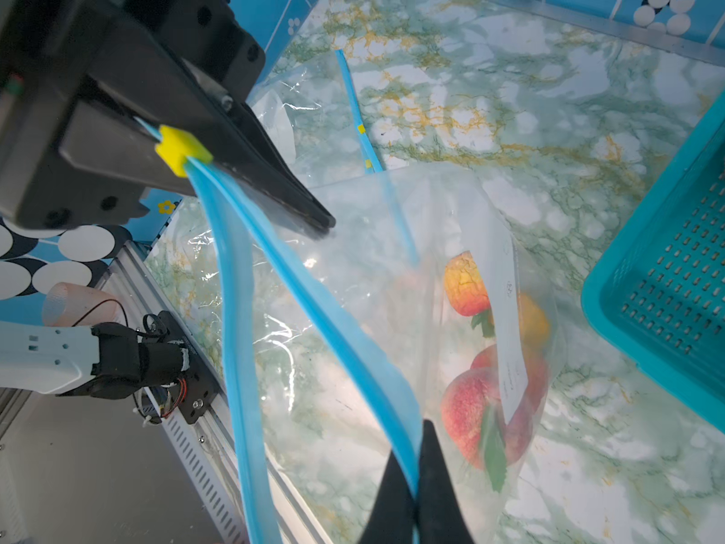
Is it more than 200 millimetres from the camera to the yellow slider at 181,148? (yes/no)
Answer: No.
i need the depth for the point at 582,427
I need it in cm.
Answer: Roughly 29.2 centimetres.
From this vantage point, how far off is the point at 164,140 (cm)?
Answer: Roughly 10.9 centimetres.
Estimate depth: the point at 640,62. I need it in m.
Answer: Roughly 0.336 metres.
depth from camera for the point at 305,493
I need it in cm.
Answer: Roughly 41.0 centimetres.
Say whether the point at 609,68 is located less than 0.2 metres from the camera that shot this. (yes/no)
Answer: No.
